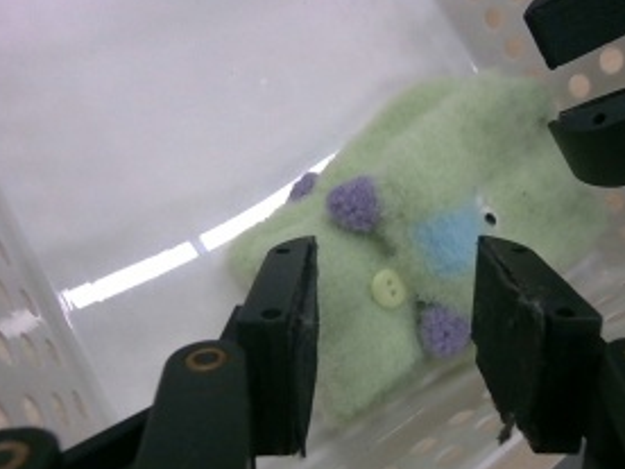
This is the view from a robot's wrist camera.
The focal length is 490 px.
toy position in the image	[447, 173]
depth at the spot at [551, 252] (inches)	5.8
